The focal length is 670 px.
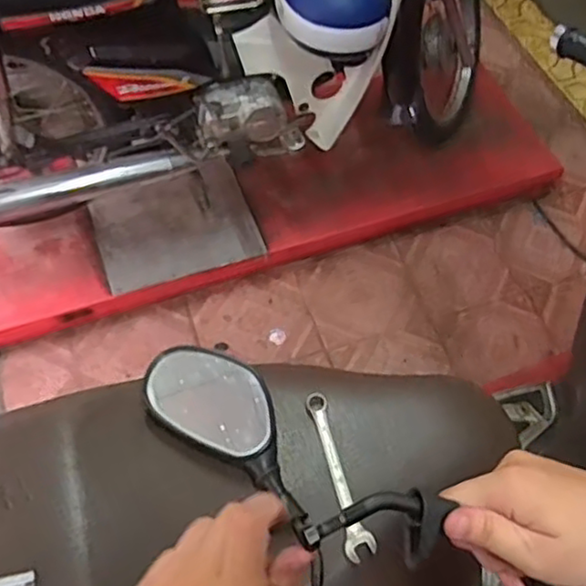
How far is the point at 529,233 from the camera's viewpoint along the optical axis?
1.96m

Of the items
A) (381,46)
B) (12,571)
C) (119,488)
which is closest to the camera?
(12,571)

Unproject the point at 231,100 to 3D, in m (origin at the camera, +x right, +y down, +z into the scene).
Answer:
(-0.124, -0.442, 1.610)

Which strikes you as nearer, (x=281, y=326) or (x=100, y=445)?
(x=100, y=445)

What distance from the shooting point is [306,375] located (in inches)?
29.97

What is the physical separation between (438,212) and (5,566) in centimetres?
148.2

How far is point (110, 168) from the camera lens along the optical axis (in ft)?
5.43

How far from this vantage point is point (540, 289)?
6.080 feet

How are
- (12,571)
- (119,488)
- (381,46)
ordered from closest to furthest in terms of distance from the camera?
1. (12,571)
2. (119,488)
3. (381,46)

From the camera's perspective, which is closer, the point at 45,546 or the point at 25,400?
the point at 45,546

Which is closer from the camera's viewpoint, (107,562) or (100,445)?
(107,562)

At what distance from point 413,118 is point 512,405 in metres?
0.84

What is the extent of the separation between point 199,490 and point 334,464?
131 mm

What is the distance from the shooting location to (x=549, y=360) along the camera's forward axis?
5.463ft

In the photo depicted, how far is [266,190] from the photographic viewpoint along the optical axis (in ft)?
6.32

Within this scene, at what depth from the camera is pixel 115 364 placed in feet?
5.84

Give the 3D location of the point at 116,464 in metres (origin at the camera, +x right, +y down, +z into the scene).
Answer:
(-0.154, 0.158, 0.649)

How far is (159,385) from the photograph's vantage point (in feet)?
2.23

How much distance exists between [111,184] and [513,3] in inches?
71.92

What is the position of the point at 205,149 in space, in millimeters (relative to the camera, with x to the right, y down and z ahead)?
(-194, -348, 1703)

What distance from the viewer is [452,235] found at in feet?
6.30

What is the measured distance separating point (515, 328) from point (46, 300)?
3.946ft

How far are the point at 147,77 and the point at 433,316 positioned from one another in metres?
0.91
